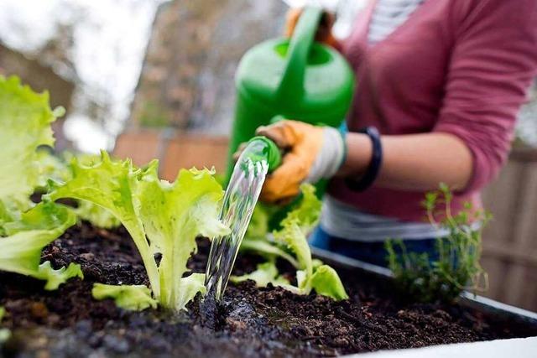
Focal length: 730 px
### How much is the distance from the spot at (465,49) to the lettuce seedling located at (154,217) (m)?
0.513 m.

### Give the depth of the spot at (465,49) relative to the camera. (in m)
0.927 m.

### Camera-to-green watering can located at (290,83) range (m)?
0.886 m.

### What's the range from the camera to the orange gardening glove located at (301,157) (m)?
0.817 m.

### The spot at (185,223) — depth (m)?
0.598 m.

